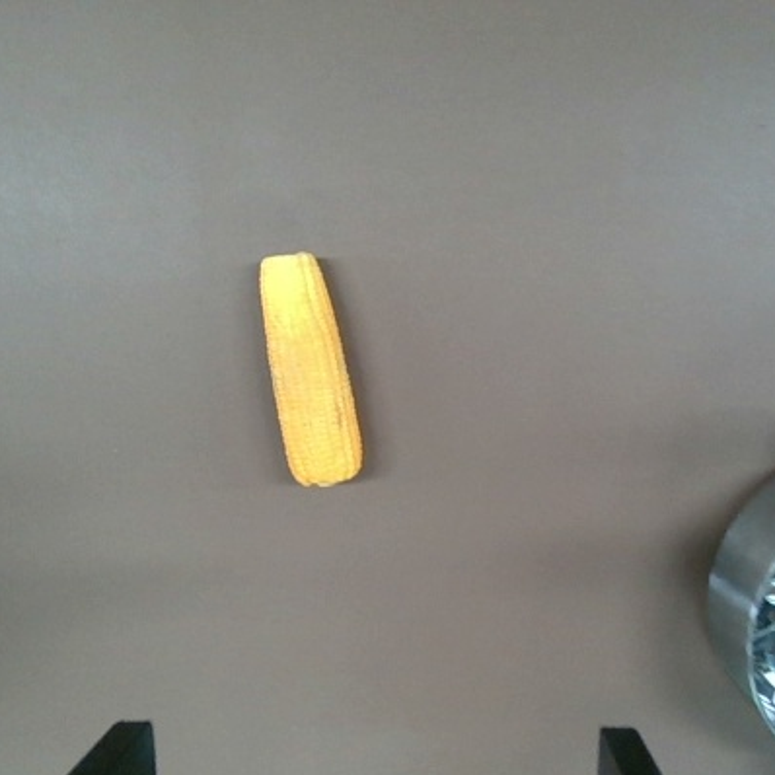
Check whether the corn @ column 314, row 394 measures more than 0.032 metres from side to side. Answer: Yes.
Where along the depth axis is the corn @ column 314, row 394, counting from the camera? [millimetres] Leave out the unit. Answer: 486
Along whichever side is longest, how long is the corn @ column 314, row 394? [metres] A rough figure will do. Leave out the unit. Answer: 0.15
